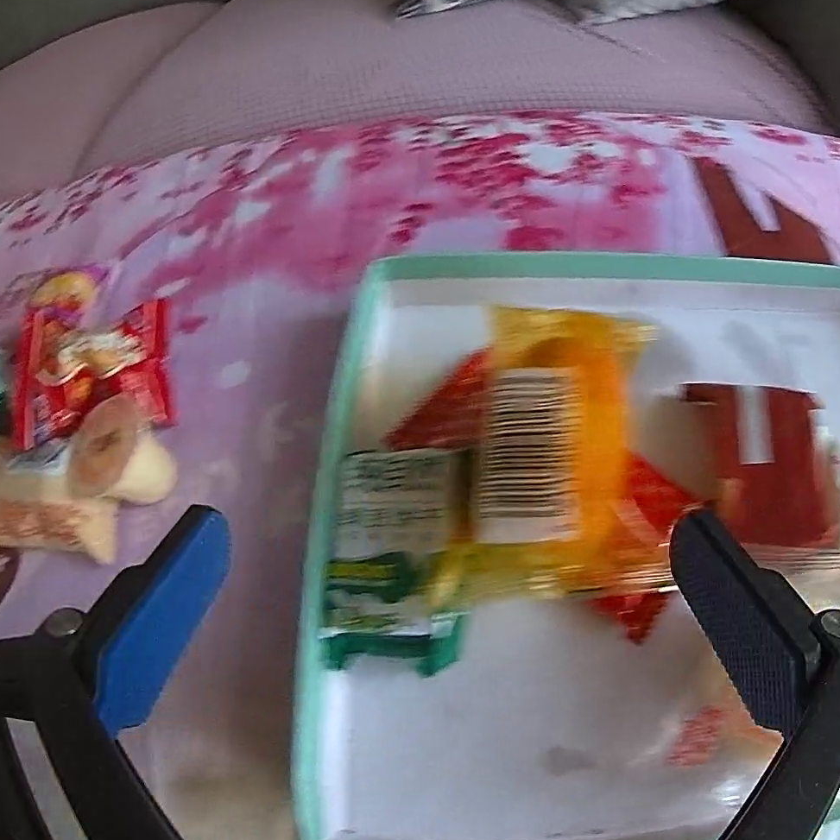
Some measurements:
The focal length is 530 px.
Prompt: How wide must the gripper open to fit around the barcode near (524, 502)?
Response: 2.4 cm

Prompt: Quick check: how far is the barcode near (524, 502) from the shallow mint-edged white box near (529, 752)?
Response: 9.3 cm

